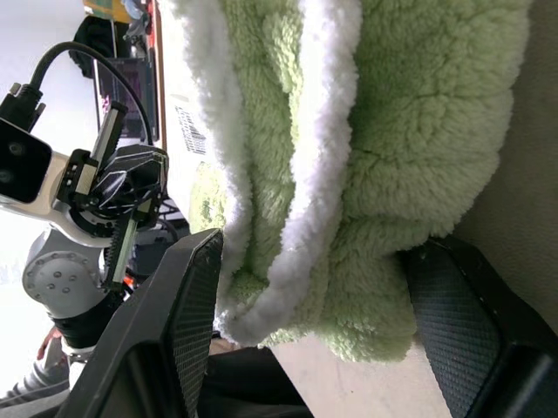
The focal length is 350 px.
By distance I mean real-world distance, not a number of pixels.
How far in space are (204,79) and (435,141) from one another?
4.8cm

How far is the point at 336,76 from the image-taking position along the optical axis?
63 mm

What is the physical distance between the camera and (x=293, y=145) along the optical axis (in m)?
0.077

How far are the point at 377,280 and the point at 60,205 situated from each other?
195mm

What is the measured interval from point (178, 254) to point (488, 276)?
64 mm

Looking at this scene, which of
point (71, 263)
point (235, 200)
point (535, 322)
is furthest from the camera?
point (71, 263)

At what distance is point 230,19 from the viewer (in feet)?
0.232

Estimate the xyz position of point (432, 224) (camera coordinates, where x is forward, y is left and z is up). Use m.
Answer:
(0.076, -0.034, -0.003)

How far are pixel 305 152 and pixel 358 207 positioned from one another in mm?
18

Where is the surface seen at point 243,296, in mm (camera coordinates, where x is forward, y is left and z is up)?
(94, 10, -23)

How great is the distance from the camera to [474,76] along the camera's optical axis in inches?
2.42

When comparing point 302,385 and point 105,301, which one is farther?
point 105,301

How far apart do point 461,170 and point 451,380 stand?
44 millimetres

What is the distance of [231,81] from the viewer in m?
0.074

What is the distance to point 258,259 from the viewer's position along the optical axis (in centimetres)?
9.4

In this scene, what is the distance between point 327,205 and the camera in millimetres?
72

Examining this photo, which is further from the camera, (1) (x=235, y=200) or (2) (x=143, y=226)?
(2) (x=143, y=226)

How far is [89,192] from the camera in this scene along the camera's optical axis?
0.197m

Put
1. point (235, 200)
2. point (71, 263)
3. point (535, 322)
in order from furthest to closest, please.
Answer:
point (71, 263) > point (235, 200) > point (535, 322)

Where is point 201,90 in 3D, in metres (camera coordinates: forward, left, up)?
(0.072, 0.016, 0.026)

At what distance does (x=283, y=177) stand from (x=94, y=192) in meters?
0.158

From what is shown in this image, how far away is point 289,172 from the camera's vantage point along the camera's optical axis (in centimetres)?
7.9
